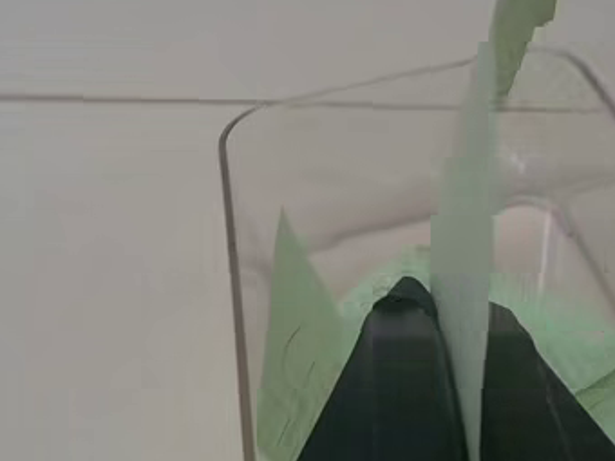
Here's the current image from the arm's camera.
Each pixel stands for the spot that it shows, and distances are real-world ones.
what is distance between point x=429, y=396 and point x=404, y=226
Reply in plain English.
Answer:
A string stretched from point x=429, y=396 to point x=404, y=226 would measure 16.2 cm.
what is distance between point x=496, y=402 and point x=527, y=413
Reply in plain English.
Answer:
A string stretched from point x=496, y=402 to point x=527, y=413 would measure 0.3 cm.
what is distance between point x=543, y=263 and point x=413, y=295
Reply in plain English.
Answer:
A string stretched from point x=543, y=263 to point x=413, y=295 would measure 14.5 cm.
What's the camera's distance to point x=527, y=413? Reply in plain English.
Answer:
Judging by eye, point x=527, y=413 is 6.7 cm from the camera.
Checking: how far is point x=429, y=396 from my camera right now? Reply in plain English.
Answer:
Along the camera's viewing axis, point x=429, y=396 is 6.9 cm out.
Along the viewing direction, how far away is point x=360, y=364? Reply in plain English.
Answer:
Point x=360, y=364 has a depth from the camera of 7.5 cm.
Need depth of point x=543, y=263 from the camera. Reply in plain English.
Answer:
The depth of point x=543, y=263 is 21.6 cm.
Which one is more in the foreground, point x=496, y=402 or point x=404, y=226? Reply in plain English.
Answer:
Looking at point x=496, y=402 and point x=404, y=226, what sits nearer the lens is point x=496, y=402.
